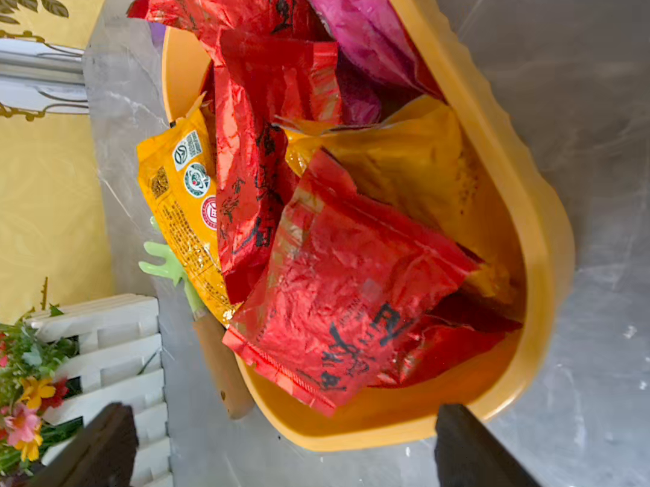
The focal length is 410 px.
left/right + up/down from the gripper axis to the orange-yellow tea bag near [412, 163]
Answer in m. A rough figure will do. 0.04 m to the right, 0.04 m up
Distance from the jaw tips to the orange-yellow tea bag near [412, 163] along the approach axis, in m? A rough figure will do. 0.04 m
